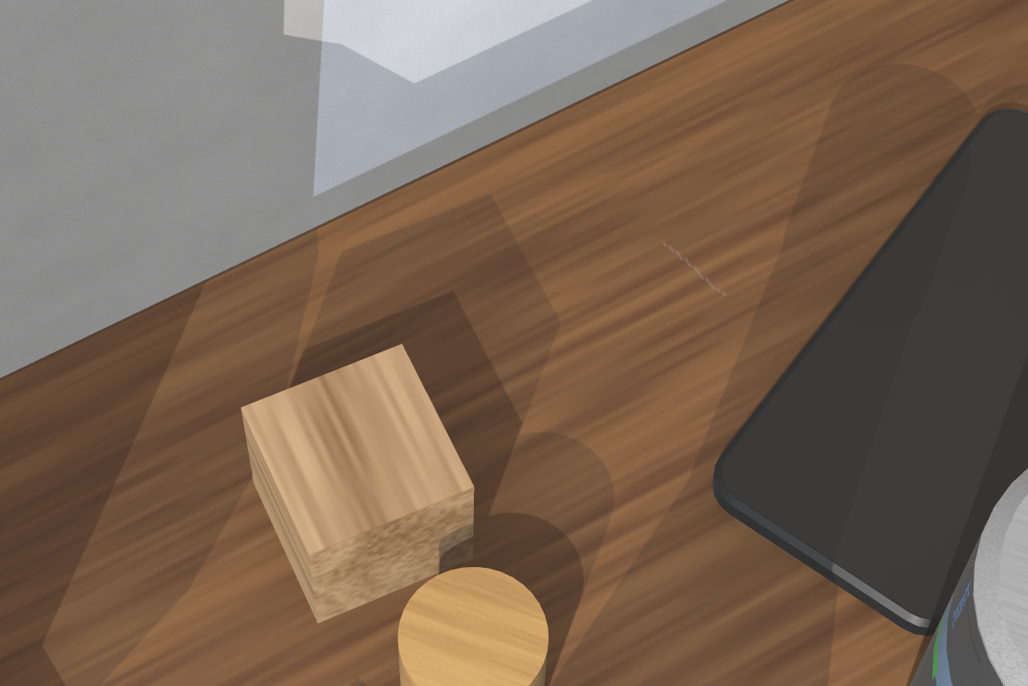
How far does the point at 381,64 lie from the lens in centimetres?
68.1

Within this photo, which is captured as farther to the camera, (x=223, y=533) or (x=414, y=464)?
(x=223, y=533)

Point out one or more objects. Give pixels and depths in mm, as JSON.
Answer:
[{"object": "phone", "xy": [905, 398], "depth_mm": 588}]

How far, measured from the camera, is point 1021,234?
611 mm

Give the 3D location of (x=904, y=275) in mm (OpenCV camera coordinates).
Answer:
(99, -17, 605)

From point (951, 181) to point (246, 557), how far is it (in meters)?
0.20

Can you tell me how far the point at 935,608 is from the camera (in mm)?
561

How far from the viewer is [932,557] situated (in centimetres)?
56.7

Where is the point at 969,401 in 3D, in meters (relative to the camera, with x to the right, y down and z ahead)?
(0.112, 0.014, 0.588)

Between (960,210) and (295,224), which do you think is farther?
(295,224)

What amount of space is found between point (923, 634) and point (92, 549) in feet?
0.65

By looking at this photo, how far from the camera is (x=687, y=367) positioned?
600mm

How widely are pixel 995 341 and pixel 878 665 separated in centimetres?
9.0

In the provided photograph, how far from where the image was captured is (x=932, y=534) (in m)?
0.57

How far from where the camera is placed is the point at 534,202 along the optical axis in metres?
0.62

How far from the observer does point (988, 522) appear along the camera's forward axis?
0.46 metres

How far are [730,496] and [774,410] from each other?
2.6cm

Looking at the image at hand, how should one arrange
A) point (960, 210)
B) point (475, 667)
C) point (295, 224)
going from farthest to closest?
1. point (295, 224)
2. point (960, 210)
3. point (475, 667)
